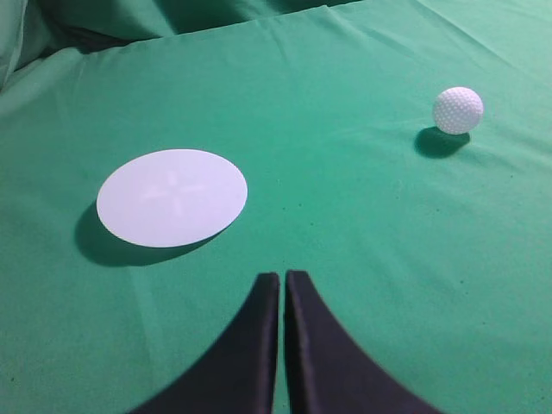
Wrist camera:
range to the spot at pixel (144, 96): 507 millimetres
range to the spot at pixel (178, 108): 474 millimetres
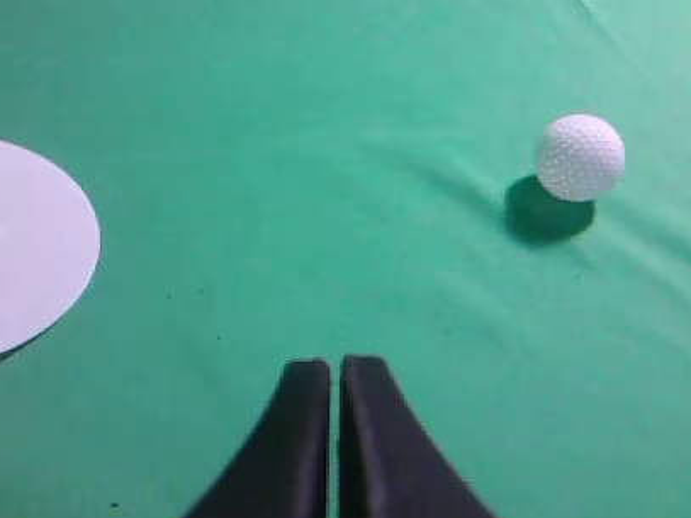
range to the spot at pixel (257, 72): 437 millimetres
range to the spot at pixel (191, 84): 424 millimetres
